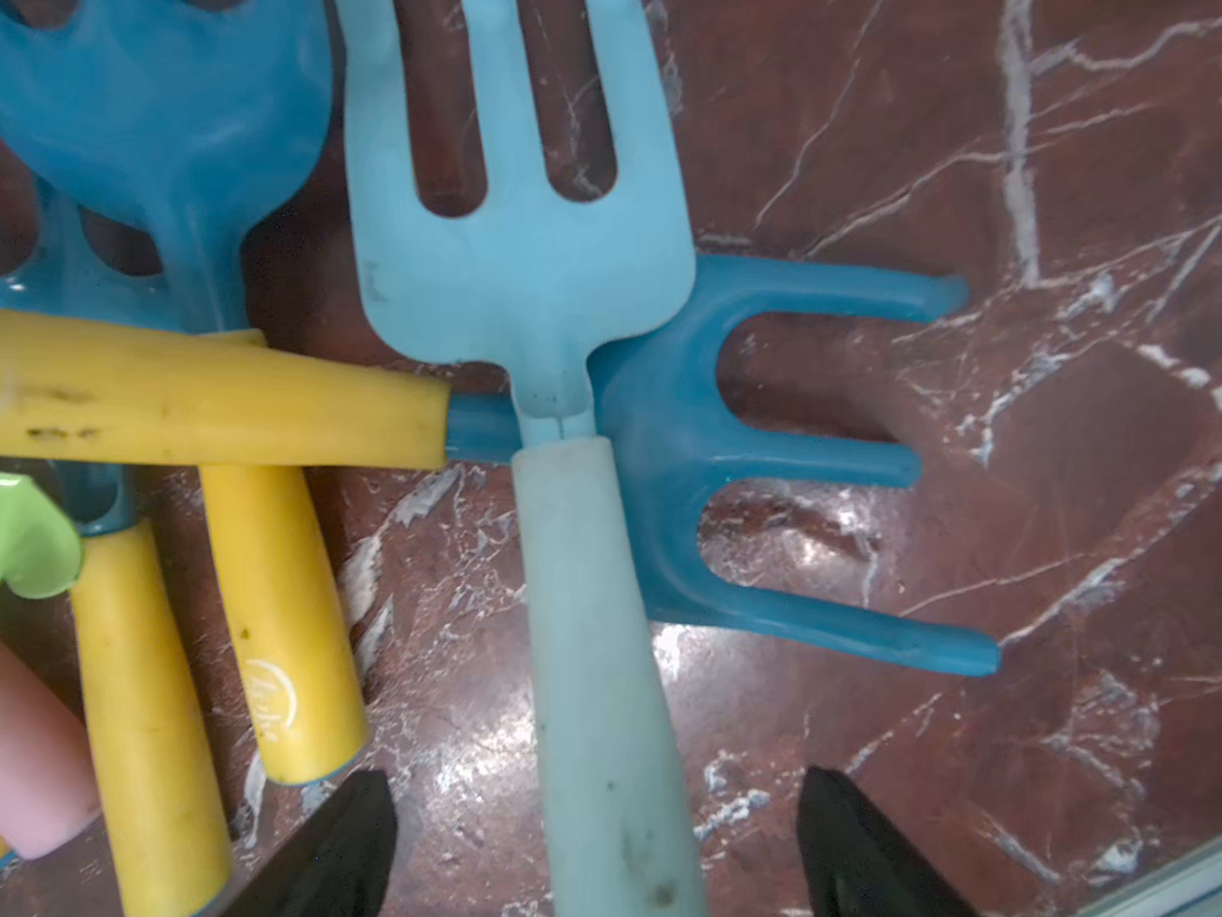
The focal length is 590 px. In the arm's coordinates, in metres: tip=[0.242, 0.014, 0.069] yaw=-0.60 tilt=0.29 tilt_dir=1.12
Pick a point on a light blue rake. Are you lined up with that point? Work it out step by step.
Light blue rake: pixel (521, 249)
Spot straight below the gripper: (595, 799)
Offset right in the image ≈ -0.016 m
Offset up in the image ≈ 0.085 m
Image right, in the arm's axes = (cos(yaw), sin(yaw)) = (cos(-0.60), sin(-0.60)) = (0.825, -0.565)
Image up, in the arm's axes = (-sin(yaw), cos(yaw)) = (0.565, 0.825)
Move = offset right × image right + offset up × image up = -0.016 × (0.825, -0.565) + 0.085 × (0.565, 0.825) = (0.035, 0.079) m
Goal = tip + move = (0.242, 0.014) + (0.035, 0.079) = (0.277, 0.093) m
Distance to move = √(0.035² + 0.079²) = 0.086 m
Lined up (within 0.02 m)? 0.086 ≥ 0.02, so no
